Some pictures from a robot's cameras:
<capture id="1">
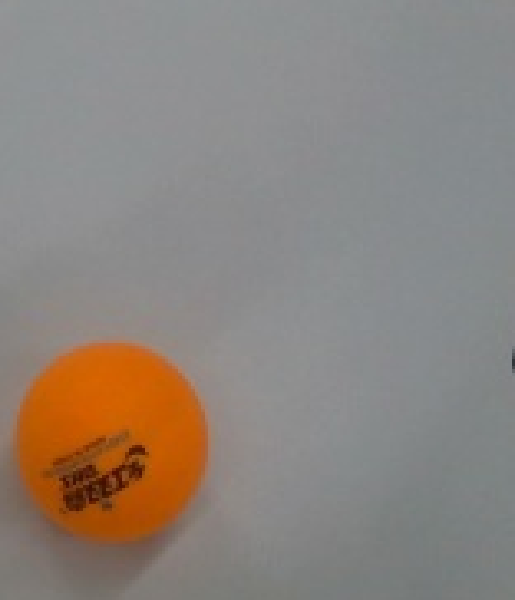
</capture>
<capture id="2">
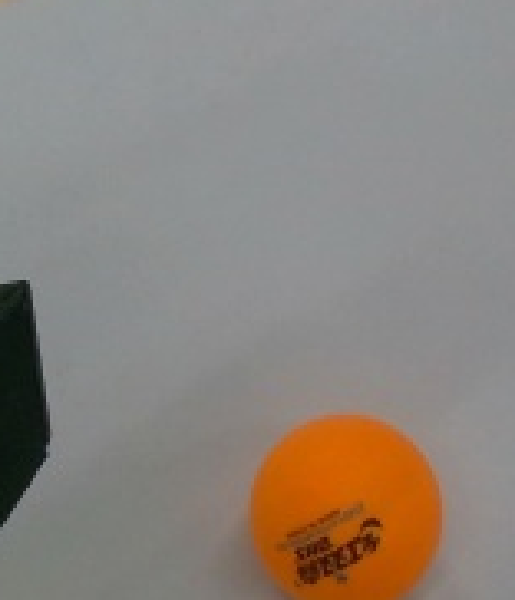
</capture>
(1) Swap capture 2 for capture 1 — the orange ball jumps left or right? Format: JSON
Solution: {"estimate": "left"}
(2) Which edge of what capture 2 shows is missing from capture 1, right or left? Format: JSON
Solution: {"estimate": "left"}
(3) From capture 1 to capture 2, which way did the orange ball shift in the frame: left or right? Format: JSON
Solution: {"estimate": "right"}
